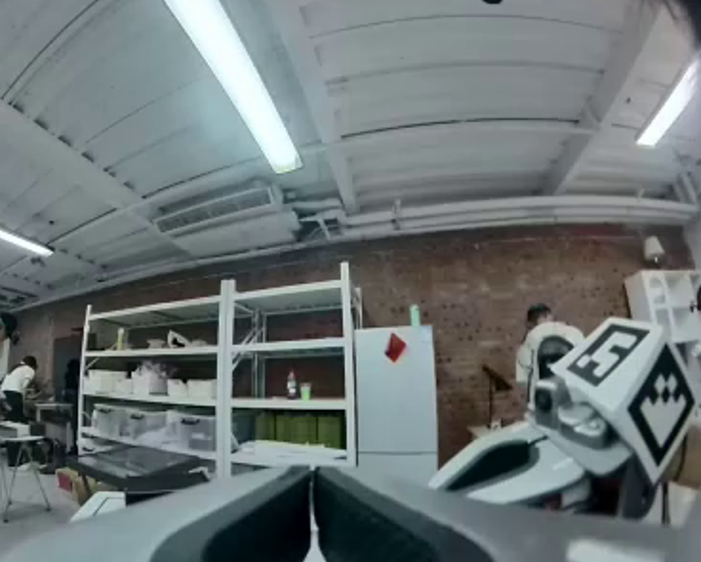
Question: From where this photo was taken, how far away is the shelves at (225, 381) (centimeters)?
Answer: 194cm

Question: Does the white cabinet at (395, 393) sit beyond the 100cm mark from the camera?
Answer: yes

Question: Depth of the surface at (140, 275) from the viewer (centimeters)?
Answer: 324cm

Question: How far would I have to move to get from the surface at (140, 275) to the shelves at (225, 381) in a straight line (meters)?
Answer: 2.43m

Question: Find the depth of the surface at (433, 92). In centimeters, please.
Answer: 183cm

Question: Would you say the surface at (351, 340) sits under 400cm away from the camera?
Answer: yes

